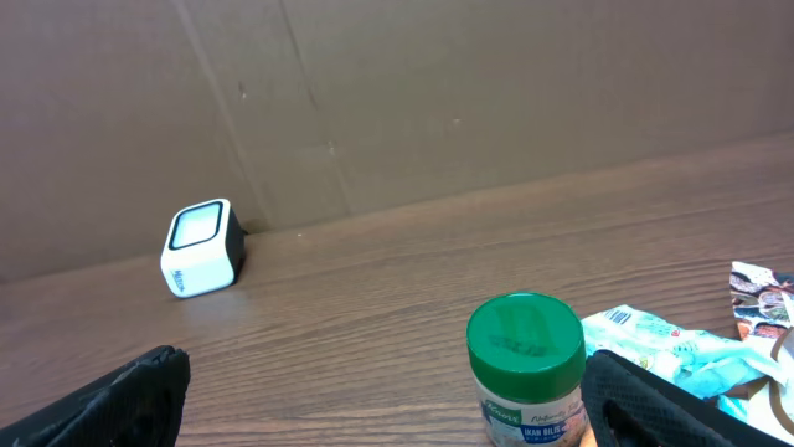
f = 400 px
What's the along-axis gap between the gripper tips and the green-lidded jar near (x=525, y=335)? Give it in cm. Approximately 10.8 cm.
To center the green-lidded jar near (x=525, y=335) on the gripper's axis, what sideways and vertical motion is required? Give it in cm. Right 7.4 cm / down 8.1 cm.
